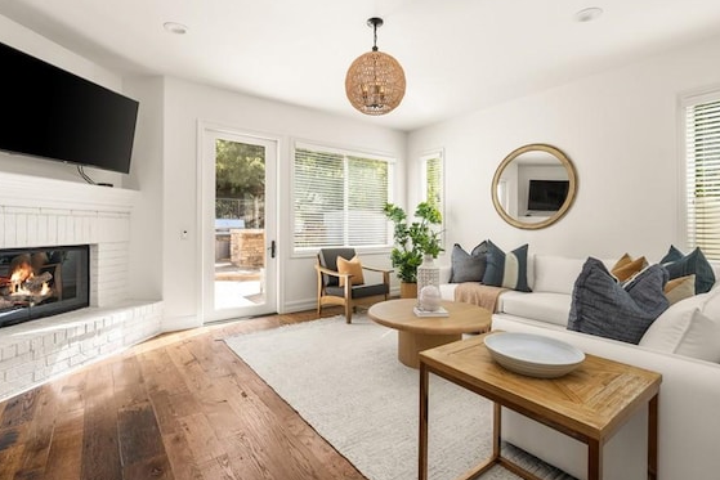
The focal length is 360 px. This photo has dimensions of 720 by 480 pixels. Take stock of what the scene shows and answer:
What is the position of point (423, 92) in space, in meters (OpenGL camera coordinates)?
(0.74, 1.73, -4.13)

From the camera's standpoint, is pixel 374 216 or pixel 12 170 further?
pixel 374 216

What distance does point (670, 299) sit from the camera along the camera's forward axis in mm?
1962

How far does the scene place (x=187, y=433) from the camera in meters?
2.04

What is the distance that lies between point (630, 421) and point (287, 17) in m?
3.07

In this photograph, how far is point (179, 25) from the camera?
273 centimetres

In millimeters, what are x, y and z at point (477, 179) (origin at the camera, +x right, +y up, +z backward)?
(1592, 828, -4846)

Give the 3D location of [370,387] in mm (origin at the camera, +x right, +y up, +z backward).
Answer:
(73, -1028, -2552)

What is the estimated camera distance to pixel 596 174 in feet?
12.2

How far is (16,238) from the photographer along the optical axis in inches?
109

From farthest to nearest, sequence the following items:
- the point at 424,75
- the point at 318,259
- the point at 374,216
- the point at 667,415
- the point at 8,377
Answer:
the point at 374,216
the point at 318,259
the point at 424,75
the point at 8,377
the point at 667,415

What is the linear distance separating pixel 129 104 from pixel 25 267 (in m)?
1.68

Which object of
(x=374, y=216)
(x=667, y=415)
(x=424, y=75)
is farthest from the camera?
(x=374, y=216)

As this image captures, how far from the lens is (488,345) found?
1.37m

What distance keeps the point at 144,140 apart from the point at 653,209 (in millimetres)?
5106

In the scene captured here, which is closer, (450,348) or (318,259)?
(450,348)

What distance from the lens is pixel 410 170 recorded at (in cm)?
590

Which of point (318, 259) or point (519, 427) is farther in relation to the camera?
point (318, 259)

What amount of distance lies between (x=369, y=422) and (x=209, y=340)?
214 cm

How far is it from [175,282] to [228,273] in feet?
2.00

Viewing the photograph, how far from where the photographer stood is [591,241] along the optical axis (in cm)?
378

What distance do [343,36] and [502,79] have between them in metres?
1.89

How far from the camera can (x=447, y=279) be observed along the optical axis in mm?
4347
